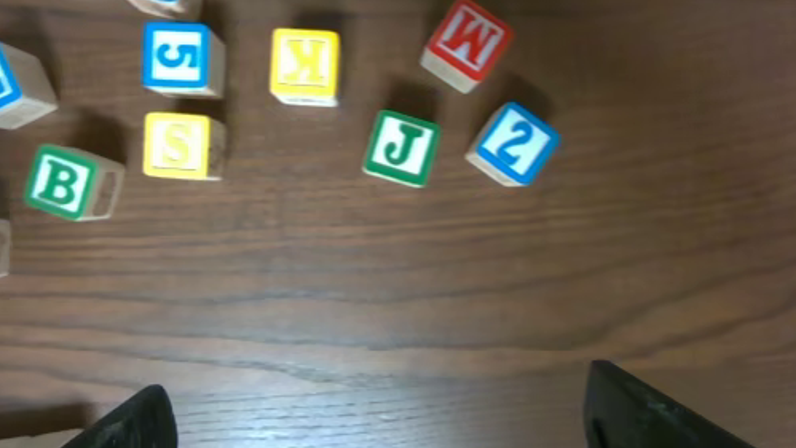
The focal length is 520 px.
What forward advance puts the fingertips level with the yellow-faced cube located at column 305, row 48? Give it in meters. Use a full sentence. Projected onto the approach axis, the distance from the fingertips to the yellow-faced cube located at column 305, row 48 comes to 0.181 meters.
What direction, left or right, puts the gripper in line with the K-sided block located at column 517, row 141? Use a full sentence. From the hand's current position, the K-sided block located at column 517, row 141 is to the right.
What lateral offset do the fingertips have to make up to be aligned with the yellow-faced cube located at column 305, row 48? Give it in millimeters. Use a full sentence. The lateral offset of the yellow-faced cube located at column 305, row 48 from the gripper fingertips is 27 millimeters to the left.
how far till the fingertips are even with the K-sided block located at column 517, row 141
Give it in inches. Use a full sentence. The K-sided block located at column 517, row 141 lies ahead of the gripper tips, along the gripper axis, by 6.5 inches.
